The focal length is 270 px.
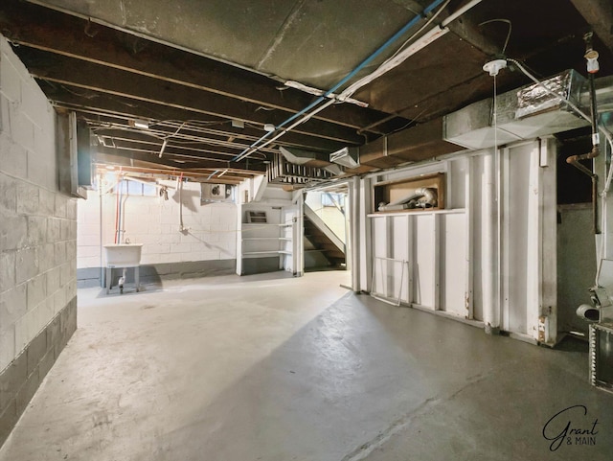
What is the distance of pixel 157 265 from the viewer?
5.51 m

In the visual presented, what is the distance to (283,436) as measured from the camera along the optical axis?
1.37 meters

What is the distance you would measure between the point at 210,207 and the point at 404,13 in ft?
18.1

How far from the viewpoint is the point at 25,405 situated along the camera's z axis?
157cm

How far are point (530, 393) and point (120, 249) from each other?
5.24 metres

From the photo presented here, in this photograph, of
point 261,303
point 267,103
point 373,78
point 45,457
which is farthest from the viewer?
point 261,303

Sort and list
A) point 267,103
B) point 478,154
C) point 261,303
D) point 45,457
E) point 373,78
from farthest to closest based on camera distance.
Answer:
1. point 261,303
2. point 478,154
3. point 267,103
4. point 373,78
5. point 45,457

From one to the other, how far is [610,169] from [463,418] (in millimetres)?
1896

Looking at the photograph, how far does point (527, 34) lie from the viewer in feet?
5.16

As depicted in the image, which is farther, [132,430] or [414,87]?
[414,87]

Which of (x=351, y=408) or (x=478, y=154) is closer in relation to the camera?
(x=351, y=408)

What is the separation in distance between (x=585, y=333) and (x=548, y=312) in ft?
1.79

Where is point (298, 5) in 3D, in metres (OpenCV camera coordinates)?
(-0.04, -1.04, 1.24)

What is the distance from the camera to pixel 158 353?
2.31 meters

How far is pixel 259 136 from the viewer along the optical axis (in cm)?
317

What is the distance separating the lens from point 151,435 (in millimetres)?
1380

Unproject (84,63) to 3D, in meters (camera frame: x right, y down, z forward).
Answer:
(-1.59, -1.19, 1.92)

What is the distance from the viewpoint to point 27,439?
135 cm

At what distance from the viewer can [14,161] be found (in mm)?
1509

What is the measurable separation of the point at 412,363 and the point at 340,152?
7.87 ft

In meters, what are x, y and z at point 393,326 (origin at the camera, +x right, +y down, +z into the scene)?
(0.95, 1.05, 2.95)

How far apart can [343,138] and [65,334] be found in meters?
3.39

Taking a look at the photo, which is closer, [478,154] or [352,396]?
[352,396]
